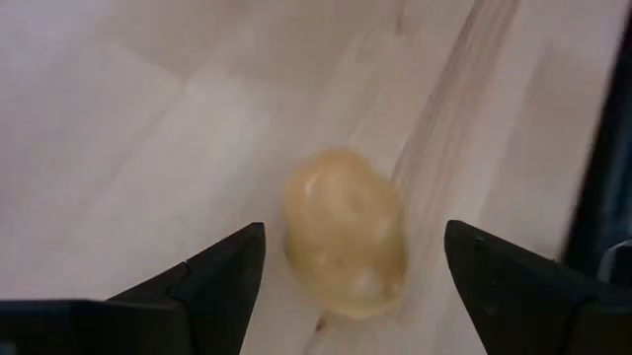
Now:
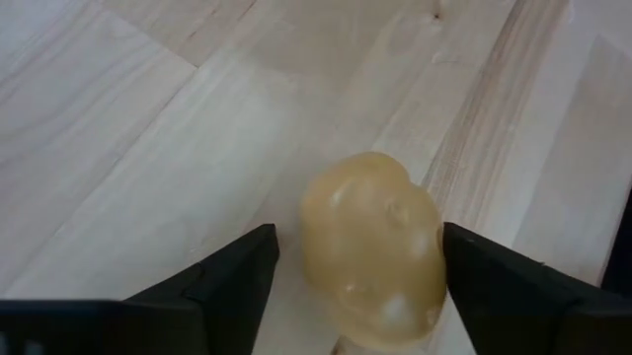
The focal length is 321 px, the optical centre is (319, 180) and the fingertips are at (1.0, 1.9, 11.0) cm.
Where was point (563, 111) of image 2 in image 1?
[516, 106]
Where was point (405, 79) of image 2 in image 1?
[373, 83]
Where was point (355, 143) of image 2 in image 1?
[330, 142]
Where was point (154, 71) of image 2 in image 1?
[148, 86]
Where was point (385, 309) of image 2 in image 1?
[356, 281]
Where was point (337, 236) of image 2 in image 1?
[311, 223]
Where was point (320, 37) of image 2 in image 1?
[295, 52]
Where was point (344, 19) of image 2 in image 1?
[316, 35]
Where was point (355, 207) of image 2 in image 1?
[324, 194]
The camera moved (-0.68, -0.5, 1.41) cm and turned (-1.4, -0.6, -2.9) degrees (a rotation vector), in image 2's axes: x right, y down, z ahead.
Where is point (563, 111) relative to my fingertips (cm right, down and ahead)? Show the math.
Same point in image 1: (516, 106)
Lens distortion: small
Without the rotation = (516, 106) rotated by (1.4, 0.6, 2.9) degrees = (526, 107)
Parallax in x = 526 - 563 = -37 px
Pixels from centre = 526 - 319 = 207 px
Depth = (focal length * move right - pixels from centre * move ahead) / parallax = (321 * (-0.68) - 207 * 1.41) / (-37) = (-218.28 - 291.87) / (-37) = -510.15 / (-37) = 13.8 cm
Right of the camera ≈ 10.7 cm
Down from the camera ≈ -3.0 cm
From the fingertips = (right, down, depth) - fingertips = (10.7, -3.0, 13.8) - (1.0, 1.9, 11.0) = (9.7, -4.9, 2.8) cm
Would the fingertips close on that exact spot? no
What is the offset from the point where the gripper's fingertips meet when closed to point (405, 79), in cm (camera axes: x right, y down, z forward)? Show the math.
Same point in image 1: (373, 83)
Lens distortion: small
Without the rotation = (373, 83) rotated by (1.4, 0.6, 2.9) degrees = (382, 77)
Parallax in x = 382 - 405 = -23 px
Pixels from centre = 382 - 319 = 63 px
Depth = (focal length * move right - pixels from centre * move ahead) / parallax = (321 * (-0.68) - 63 * 1.41) / (-23) = (-218.28 - 88.83) / (-23) = -307.11 / (-23) = 13.4 cm
Right of the camera = (x - centre x) * depth / focal length = (405 - 319) * 13.4 / 321 = 3.6 cm
Down from the camera = (y - centre y) * depth / focal length = (79 - 180) * 13.4 / 321 = -4.2 cm
From the fingertips = (right, down, depth) - fingertips = (3.6, -4.2, 13.4) - (1.0, 1.9, 11.0) = (2.6, -6.1, 2.4) cm
Would the fingertips close on that exact spot? no
